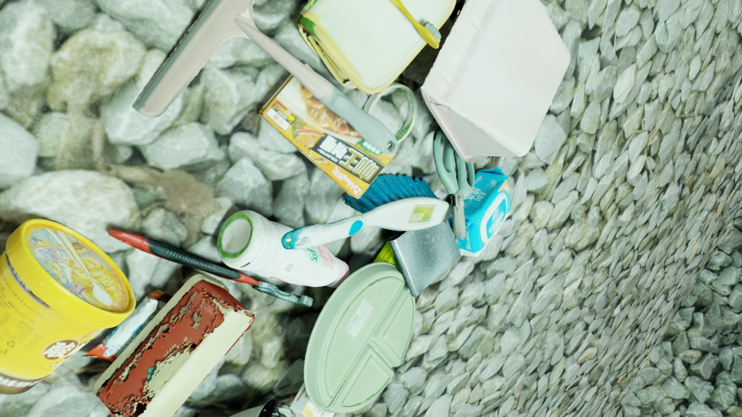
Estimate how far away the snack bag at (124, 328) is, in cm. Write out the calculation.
Edge pixels: (98, 358), (166, 293)
Physical span parallel to the image plane ≈ 10.4 cm
Span in the image = √((166 - 98)² + (358 - 293)²) = 94 px
Focal length ≈ 530 px
Depth = focal length · physical span / span in the image = 530 · 10.4 / 94 = 58.6 cm
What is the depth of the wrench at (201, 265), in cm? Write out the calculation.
Edge pixels: (108, 232), (313, 301)
Physical span parallel to the image plane ≈ 25.1 cm
Span in the image = √((313 - 108)² + (301 - 232)²) = 216 px
Depth = focal length · physical span / span in the image = 530 · 25.1 / 216 = 61.6 cm
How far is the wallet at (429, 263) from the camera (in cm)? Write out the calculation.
Edge pixels: (395, 235), (421, 293)
Physical span parallel to the image plane ≈ 9.6 cm
Span in the image = √((421 - 395)² + (293 - 235)²) = 64 px
Depth = focal length · physical span / span in the image = 530 · 9.6 / 64 = 79.5 cm
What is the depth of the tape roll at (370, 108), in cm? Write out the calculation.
Edge pixels: (369, 95), (408, 134)
Physical span parallel to the image plane ≈ 7.3 cm
Span in the image = √((408 - 369)² + (134 - 95)²) = 55 px
Depth = focal length · physical span / span in the image = 530 · 7.3 / 55 = 70.3 cm
